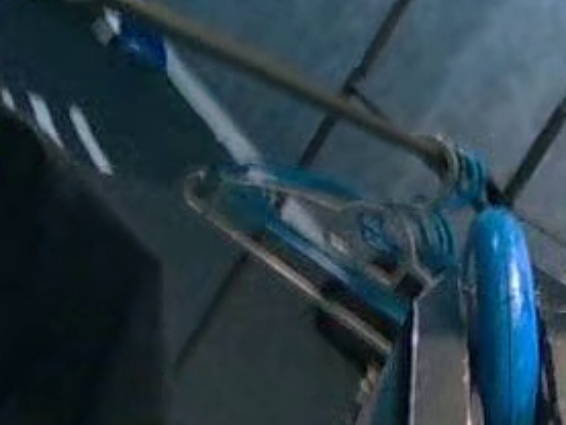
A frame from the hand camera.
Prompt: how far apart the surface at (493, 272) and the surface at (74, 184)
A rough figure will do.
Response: 38 cm

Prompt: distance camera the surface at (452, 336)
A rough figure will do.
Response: 9 cm

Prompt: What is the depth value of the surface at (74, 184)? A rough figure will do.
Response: 44 cm

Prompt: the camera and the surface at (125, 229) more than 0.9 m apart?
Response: no

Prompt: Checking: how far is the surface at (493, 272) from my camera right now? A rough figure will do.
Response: 8 cm

